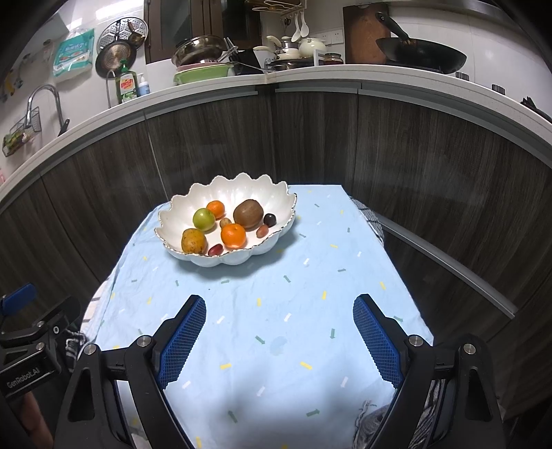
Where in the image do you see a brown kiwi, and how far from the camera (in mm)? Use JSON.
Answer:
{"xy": [248, 214], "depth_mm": 406}

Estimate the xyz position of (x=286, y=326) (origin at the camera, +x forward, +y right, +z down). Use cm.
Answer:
(26.6, 0.9, 11.9)

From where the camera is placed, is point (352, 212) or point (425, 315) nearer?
point (352, 212)

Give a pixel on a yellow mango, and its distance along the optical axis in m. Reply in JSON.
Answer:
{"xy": [194, 240], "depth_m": 0.354}

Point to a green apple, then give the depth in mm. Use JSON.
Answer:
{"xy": [203, 219], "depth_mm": 409}

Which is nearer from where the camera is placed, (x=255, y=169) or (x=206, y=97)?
(x=206, y=97)

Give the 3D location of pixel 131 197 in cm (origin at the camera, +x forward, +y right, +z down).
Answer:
(55.2, -46.9, -12.7)

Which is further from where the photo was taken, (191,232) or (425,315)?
(425,315)

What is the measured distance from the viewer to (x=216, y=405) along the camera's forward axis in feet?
0.591

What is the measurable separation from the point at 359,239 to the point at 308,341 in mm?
223

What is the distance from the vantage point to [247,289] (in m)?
0.321

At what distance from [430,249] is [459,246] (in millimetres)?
83

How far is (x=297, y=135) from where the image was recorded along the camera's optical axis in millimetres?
652

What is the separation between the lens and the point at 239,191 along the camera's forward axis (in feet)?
1.648

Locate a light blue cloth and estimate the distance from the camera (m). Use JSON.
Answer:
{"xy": [293, 310], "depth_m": 0.286}

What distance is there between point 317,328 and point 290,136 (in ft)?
2.077

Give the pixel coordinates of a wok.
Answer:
(419,55)

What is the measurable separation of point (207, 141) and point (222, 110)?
0.382ft

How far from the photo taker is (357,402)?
171mm

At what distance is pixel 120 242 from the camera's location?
585 millimetres

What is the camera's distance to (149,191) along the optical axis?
0.584 meters

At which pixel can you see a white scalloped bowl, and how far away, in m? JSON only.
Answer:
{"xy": [276, 193], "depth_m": 0.463}

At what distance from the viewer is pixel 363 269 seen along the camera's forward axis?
0.328 meters
